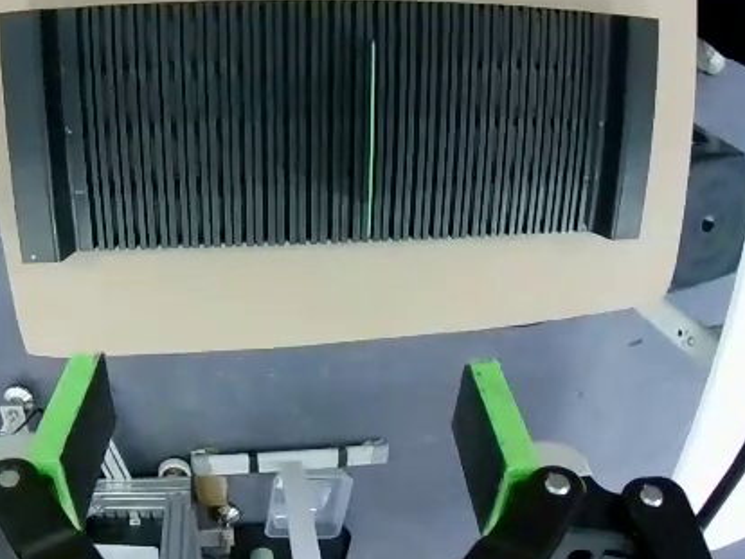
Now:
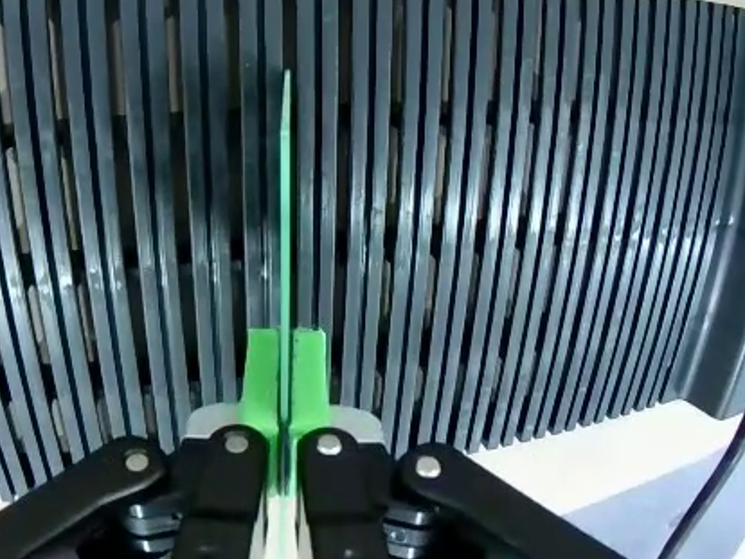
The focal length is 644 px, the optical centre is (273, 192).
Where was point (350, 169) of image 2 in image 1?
[399, 86]
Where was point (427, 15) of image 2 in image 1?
[430, 21]
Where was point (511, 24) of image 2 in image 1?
[467, 24]
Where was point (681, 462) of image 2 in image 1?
[613, 303]
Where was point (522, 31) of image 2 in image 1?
[472, 27]
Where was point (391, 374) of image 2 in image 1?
[419, 183]
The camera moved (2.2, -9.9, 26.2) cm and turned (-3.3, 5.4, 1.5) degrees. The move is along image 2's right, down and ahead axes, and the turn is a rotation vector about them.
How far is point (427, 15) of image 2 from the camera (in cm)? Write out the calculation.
Same point in image 1: (430, 21)
Lens distortion: too large to triangulate
Depth ≈ 17.8 cm
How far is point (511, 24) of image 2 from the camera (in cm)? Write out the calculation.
Same point in image 1: (467, 24)
Lens distortion: too large to triangulate
Depth ≈ 18.2 cm
